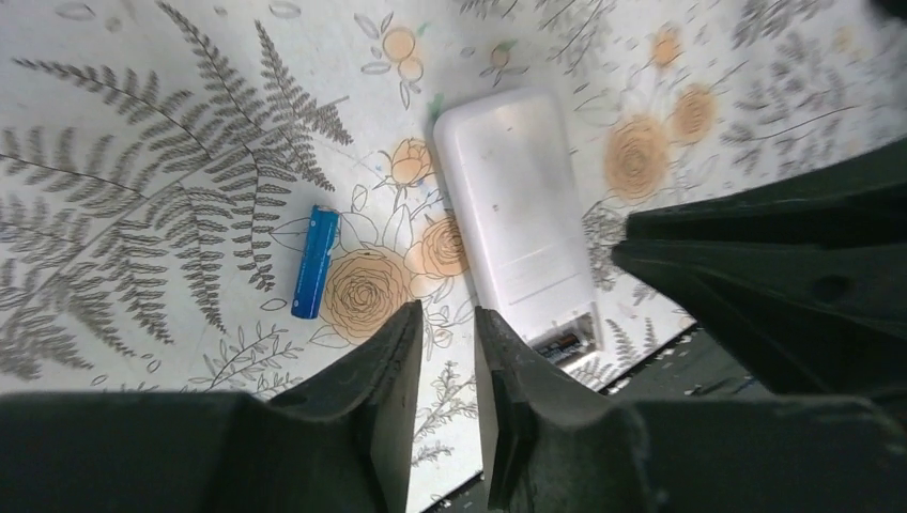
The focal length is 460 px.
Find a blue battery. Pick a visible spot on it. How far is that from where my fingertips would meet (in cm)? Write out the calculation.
Where the fingertips would meet: pixel (448, 319), depth ≈ 14.9 cm
Blue battery: pixel (325, 218), depth ≈ 16.8 cm
Forward = object depth − fingertip depth = 16.8 − 14.9 = 1.9 cm
Right of the fingertips ≈ -4.5 cm
Down from the fingertips ≈ -3.4 cm
Straight-line distance = √(forward² + right² + down²) = √(1.9² + (-4.5)² + (-3.4)²) = 6.0 cm
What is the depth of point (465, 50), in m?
0.183
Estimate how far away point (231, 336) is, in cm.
17.3
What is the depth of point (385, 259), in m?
0.189
